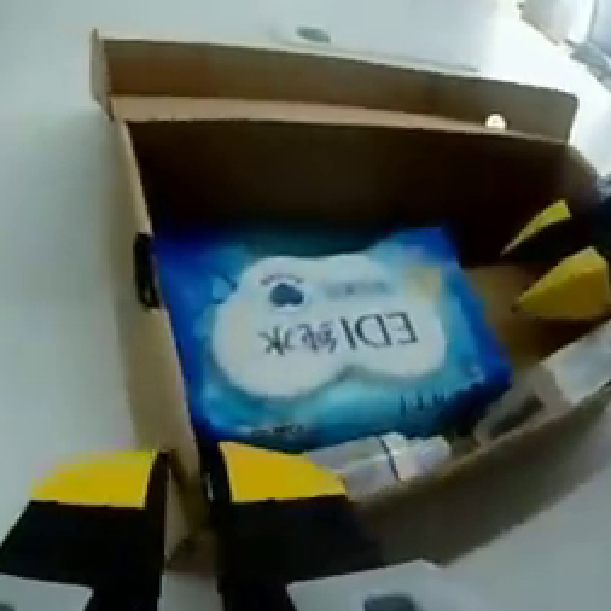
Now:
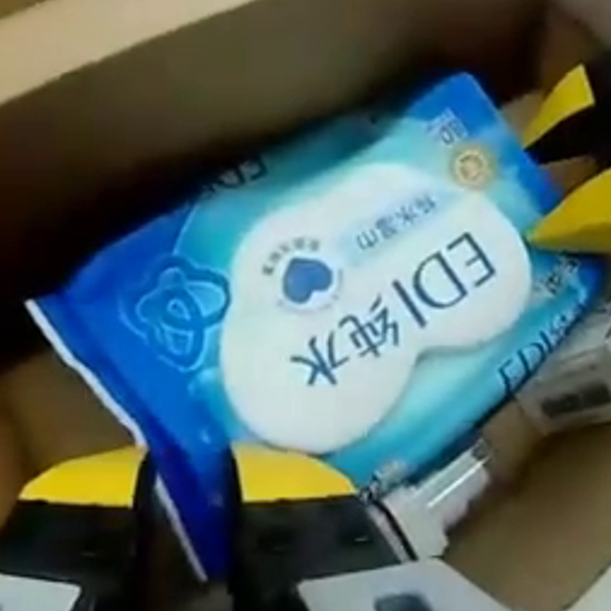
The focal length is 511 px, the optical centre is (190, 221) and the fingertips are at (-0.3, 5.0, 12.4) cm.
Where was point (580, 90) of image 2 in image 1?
[559, 211]
